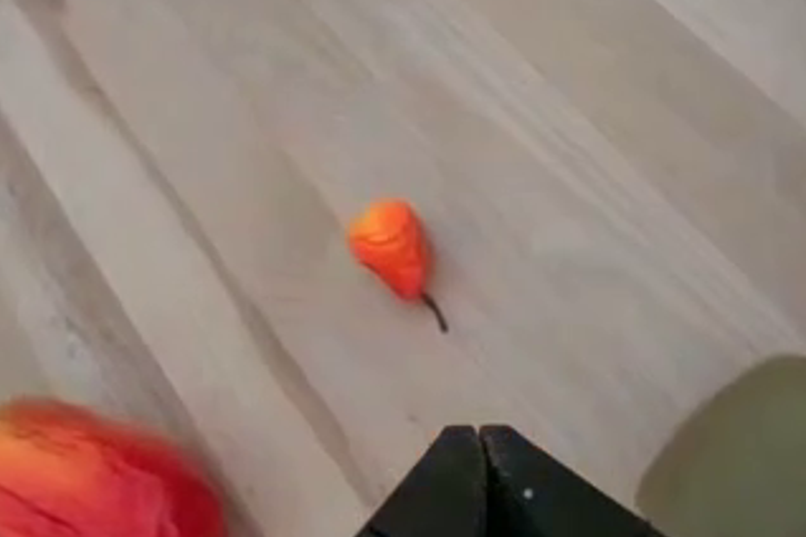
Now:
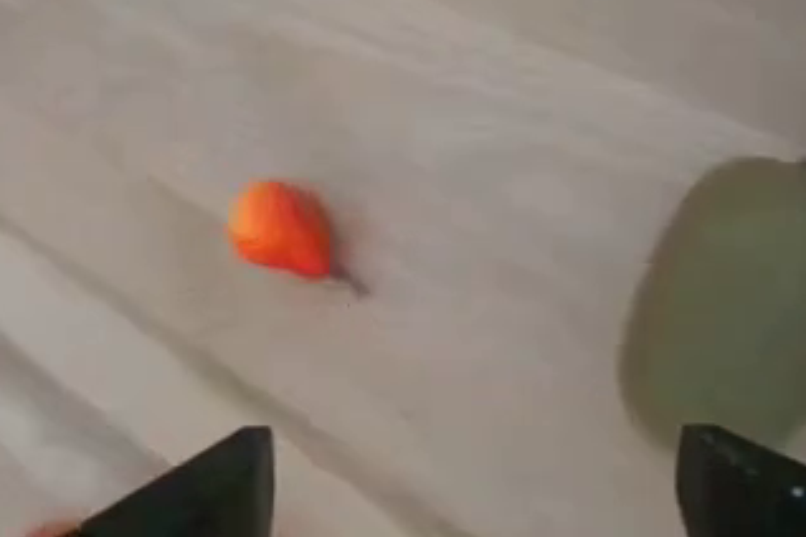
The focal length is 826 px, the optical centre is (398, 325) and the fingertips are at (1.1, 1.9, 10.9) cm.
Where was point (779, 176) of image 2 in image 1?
out of view
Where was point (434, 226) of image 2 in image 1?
[524, 300]
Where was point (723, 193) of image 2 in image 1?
[786, 379]
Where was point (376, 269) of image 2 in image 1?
[456, 312]
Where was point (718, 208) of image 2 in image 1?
[779, 387]
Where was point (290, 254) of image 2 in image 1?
[398, 267]
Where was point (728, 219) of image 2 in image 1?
[785, 398]
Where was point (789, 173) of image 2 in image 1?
out of view
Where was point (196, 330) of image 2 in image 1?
[262, 292]
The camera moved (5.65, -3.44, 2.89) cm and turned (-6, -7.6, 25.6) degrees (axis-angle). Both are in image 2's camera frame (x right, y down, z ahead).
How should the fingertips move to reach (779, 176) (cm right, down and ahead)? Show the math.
In image 1: out of view, so can't triangulate
Depth by eye ≈ 18.4 cm
Right of the camera = (x - centre x) · depth / focal length = (779 - 398) · 18.4 / 826 = 8.5 cm
Down from the camera = (y - centre y) · depth / focal length = (176 - 325) · 18.4 / 826 = -3.3 cm
From the fingertips = (right, down, depth) - fingertips = (8.5, -3.3, 18.4) - (1.1, 1.9, 10.9) = (7.4, -5.2, 7.5) cm
Between the fingers? no
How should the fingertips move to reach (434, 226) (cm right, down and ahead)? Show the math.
In image 1: (524, 300)
Lens distortion: small
With the camera's turn undone = (524, 300) rotated by (6, 7.6, -25.6) degrees = (594, 135)
Parallax in x = 594 - 434 = 160 px
Pixels from centre = 594 - 398 = 196 px
Depth = (focal length · move right - pixels from centre · move ahead) / parallax = (826 · 5.65 - 196 · 2.89) / 160 = (4666.9 - 566.44) / 160 = 4100.46 / 160 = 25.6 cm
Right of the camera = (x - centre x) · depth / focal length = (434 - 398) · 25.6 / 826 = 1.1 cm
Down from the camera = (y - centre y) · depth / focal length = (226 - 325) · 25.6 / 826 = -3.1 cm
From the fingertips = (right, down, depth) - fingertips = (1.1, -3.1, 25.6) - (1.1, 1.9, 10.9) = (0.0, -5.0, 14.7) cm
Between the fingers? no
